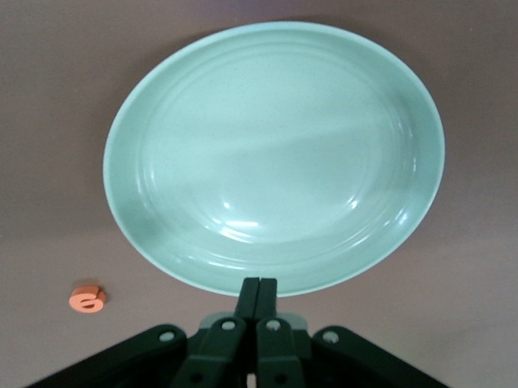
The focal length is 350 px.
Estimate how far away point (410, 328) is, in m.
0.371
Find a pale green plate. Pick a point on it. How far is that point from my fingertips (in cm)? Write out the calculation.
Where the fingertips would meet: pixel (262, 299), depth ≈ 16.4 cm
Pale green plate: pixel (276, 152), depth ≈ 21.8 cm
Forward = object depth − fingertip depth = 21.8 − 16.4 = 5.4 cm
Right of the fingertips ≈ 0.5 cm
Down from the fingertips ≈ -7.2 cm
Straight-line distance = √(forward² + right² + down²) = √(5.4² + 0.5² + (-7.2)²) = 9.0 cm
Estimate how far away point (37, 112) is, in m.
0.192
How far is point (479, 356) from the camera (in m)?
0.425
